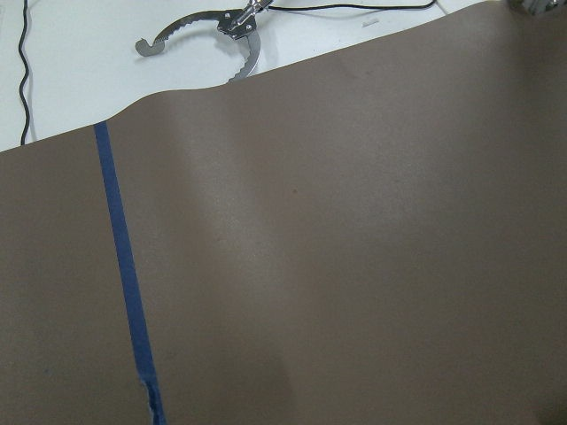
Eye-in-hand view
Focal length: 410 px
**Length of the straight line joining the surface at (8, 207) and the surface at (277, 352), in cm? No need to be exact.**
22

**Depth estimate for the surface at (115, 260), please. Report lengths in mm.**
270

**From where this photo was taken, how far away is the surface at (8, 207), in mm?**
294

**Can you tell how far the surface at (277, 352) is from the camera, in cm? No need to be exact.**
24

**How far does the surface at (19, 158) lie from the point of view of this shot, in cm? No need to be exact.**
31

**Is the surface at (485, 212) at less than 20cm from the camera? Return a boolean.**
False

